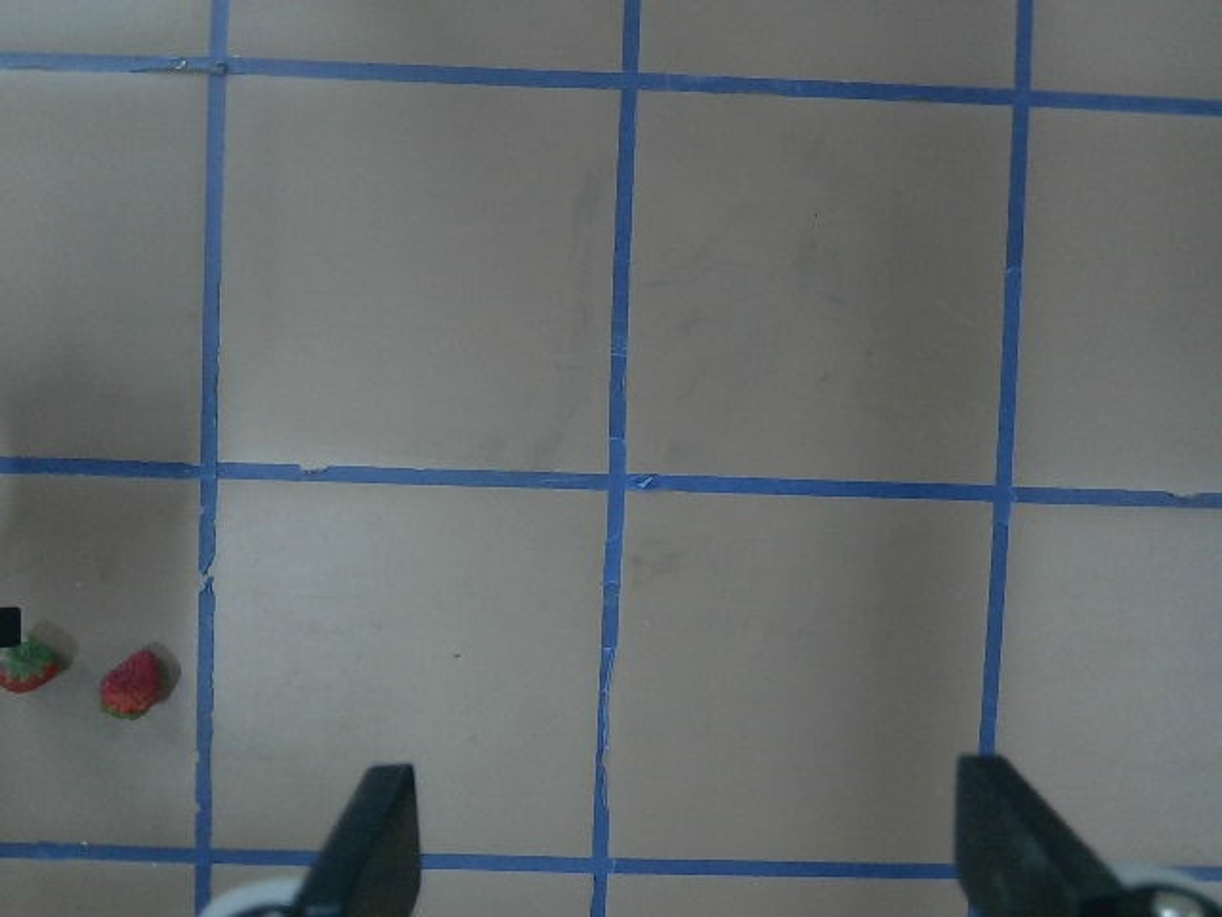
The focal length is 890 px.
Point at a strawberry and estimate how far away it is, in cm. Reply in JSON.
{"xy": [134, 686], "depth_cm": 50.4}
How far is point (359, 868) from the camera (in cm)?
11.5
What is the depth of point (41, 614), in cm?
52.3
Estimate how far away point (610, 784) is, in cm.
53.6
